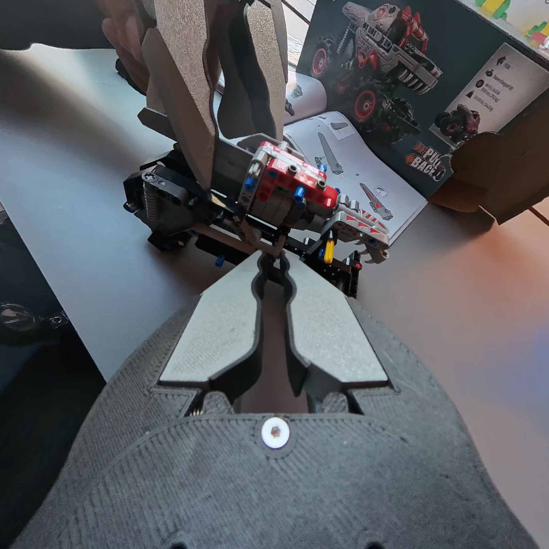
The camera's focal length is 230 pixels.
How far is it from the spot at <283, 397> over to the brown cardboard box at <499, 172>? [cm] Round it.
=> 38
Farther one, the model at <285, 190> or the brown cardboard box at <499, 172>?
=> brown cardboard box
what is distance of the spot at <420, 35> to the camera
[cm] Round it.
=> 23
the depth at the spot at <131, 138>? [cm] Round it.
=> 21
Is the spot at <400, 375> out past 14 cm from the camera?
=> No
